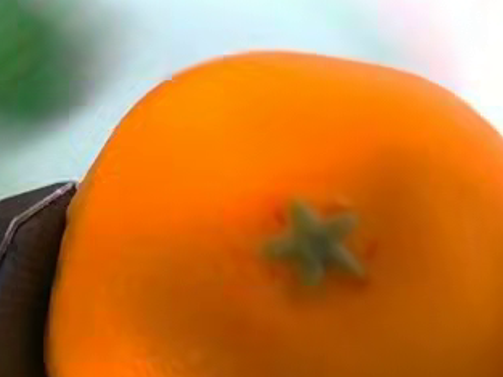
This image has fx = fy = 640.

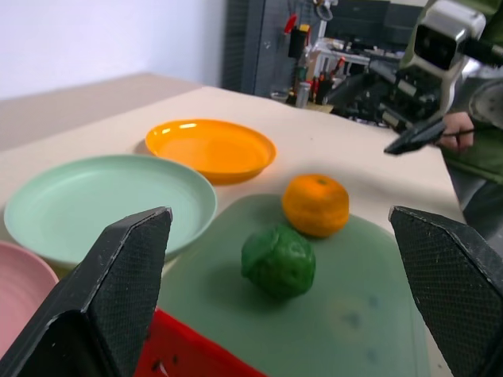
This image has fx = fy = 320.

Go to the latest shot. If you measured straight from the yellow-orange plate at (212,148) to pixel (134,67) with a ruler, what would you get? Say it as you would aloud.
Fifty-four centimetres.
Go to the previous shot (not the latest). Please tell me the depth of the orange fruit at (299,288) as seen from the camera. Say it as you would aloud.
Seven centimetres.
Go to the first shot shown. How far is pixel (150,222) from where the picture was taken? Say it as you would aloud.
Seven centimetres.
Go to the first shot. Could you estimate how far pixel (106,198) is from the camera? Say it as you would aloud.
Eight centimetres.
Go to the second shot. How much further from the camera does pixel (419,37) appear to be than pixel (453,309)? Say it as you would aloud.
Twenty-one centimetres.
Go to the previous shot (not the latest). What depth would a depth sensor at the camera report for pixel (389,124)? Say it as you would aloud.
Eight centimetres.
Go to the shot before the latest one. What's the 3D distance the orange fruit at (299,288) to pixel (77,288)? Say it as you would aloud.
Three centimetres.
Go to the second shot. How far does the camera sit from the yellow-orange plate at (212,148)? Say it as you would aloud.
Fifty centimetres.
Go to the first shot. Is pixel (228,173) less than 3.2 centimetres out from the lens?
No.
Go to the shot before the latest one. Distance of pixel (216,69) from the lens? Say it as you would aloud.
Nine centimetres.
